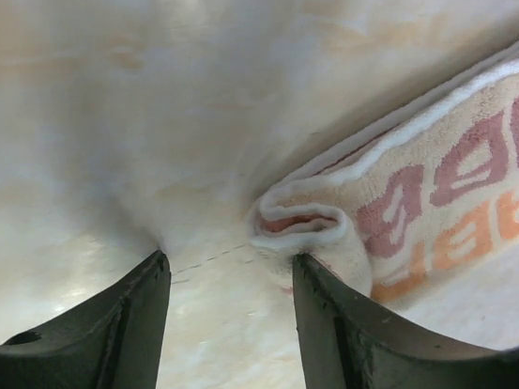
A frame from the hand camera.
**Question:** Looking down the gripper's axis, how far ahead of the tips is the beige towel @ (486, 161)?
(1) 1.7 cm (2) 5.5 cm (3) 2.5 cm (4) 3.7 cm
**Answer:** 2

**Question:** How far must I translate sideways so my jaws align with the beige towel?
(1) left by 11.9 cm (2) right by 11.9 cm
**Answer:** 2

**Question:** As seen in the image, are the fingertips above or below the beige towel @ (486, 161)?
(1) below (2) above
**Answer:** 1

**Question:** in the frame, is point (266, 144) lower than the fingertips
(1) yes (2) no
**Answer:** 2

